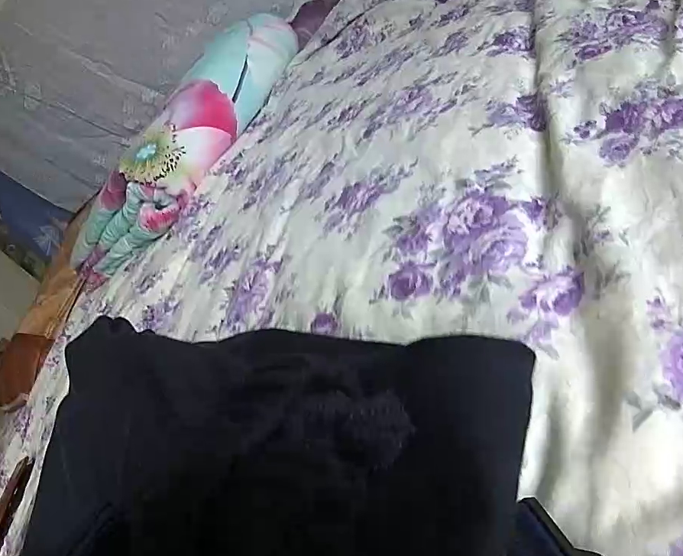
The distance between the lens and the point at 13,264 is 163 centimetres.
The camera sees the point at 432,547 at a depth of 9 centimetres.
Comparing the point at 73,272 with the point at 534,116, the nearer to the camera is the point at 534,116.
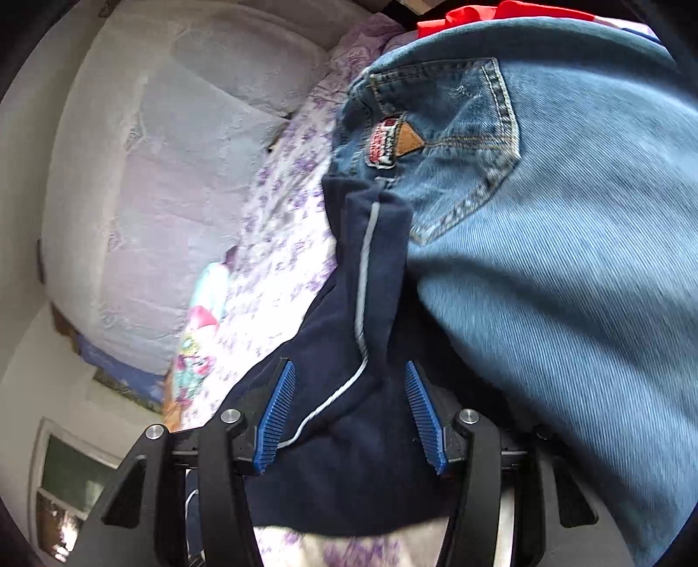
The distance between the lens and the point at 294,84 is 56 centimetres.
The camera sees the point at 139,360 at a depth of 112 centimetres.
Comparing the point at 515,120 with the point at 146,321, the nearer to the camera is the point at 515,120.
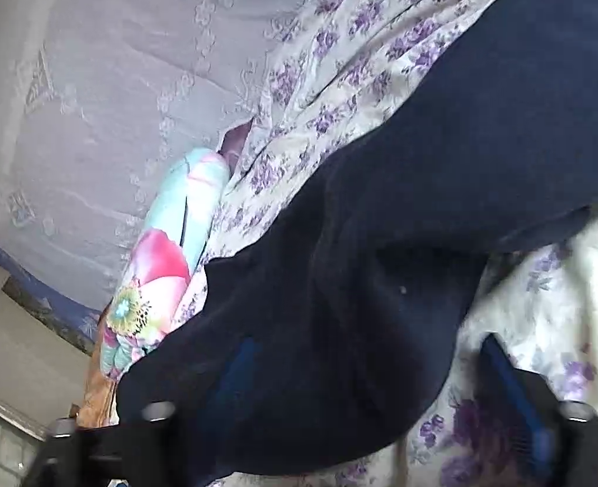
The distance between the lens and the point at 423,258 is 11 centimetres.
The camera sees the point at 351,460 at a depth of 13 centimetres.
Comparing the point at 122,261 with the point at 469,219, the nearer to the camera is the point at 469,219.
